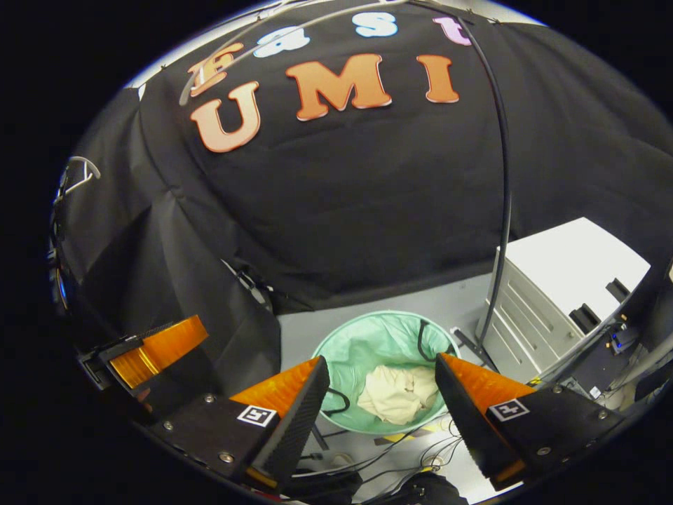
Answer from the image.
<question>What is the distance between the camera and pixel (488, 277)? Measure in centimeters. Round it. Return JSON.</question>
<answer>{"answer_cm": 104}</answer>
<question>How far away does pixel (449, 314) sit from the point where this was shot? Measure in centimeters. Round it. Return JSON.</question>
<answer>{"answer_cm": 97}</answer>
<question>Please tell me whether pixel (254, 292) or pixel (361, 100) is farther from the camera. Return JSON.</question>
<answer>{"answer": "pixel (254, 292)"}</answer>
